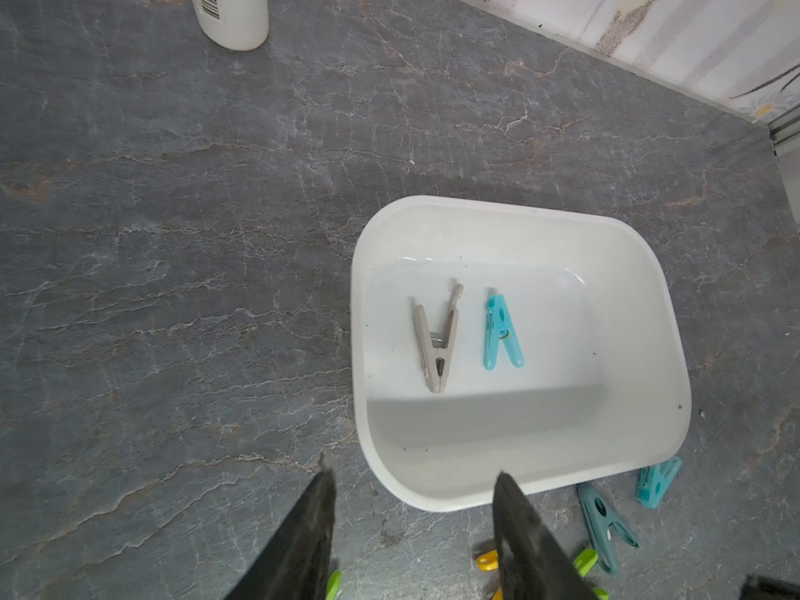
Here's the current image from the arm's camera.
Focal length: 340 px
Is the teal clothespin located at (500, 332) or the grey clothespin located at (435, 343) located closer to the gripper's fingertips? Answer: the grey clothespin
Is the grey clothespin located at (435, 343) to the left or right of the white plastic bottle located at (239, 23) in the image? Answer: right
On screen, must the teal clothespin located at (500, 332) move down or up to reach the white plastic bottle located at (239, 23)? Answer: up
